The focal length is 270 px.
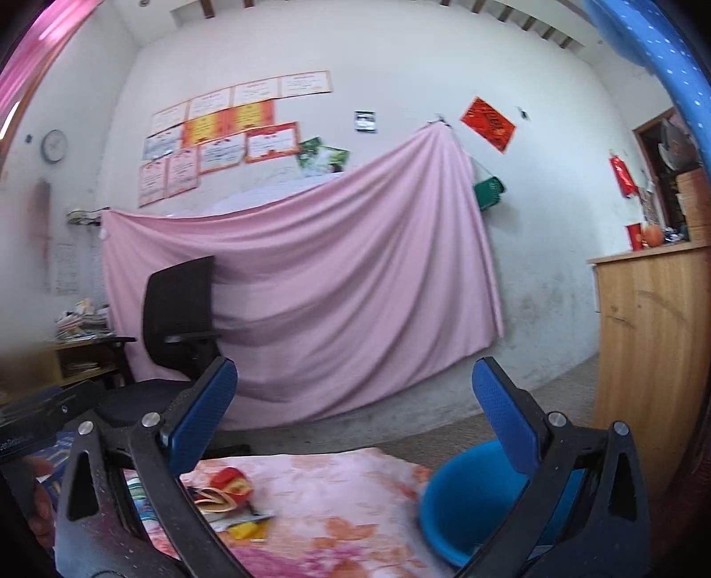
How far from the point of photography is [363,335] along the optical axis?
1105 mm

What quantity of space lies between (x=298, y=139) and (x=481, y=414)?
1645 millimetres

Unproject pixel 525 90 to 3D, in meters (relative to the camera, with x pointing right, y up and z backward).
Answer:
(1.328, 1.467, -1.353)

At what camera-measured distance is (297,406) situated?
3.446 ft

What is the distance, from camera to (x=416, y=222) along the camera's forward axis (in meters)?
1.159

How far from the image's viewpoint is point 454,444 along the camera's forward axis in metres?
0.980

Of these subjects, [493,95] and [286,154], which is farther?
[493,95]

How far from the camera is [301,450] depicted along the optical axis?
1103 mm

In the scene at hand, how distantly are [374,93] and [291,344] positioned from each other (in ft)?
4.455

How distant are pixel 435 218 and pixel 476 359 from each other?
699 mm

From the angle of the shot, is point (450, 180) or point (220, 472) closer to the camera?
point (220, 472)

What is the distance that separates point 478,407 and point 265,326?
109.9 cm

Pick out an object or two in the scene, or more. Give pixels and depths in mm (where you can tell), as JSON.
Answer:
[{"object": "blue basin", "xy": [471, 493], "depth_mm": 308}, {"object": "wooden cabinet", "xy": [653, 351]}]

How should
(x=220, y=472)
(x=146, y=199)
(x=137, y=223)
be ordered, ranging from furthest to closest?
(x=146, y=199) > (x=137, y=223) > (x=220, y=472)

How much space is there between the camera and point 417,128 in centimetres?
124.1

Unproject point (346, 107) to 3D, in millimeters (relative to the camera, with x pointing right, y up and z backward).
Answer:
(-24, 918, -1219)

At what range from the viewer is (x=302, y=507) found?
25.2 centimetres

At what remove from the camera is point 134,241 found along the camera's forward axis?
3.316 feet
